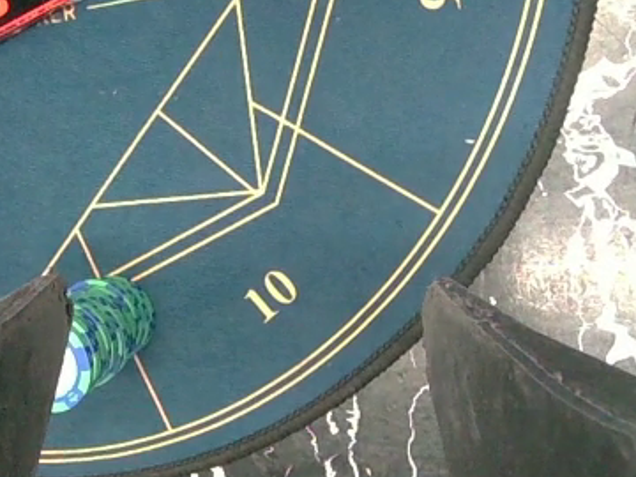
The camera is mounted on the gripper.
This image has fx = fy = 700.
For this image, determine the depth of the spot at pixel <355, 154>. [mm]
296 mm.
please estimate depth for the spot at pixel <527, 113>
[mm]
281 mm.
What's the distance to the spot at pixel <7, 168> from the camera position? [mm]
328 mm.
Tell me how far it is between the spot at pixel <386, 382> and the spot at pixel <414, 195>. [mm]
87 mm.
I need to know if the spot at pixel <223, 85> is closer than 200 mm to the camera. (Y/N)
N.
